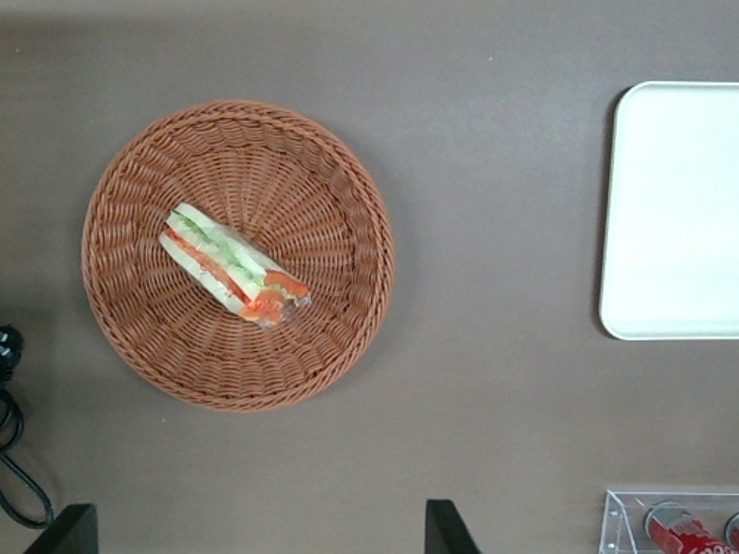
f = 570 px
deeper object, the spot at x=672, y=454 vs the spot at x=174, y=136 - The spot at x=672, y=454
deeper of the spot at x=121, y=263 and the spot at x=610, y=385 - The spot at x=610, y=385
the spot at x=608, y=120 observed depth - 0.593 m
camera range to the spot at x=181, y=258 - 0.517 m
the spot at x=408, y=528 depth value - 0.645 m
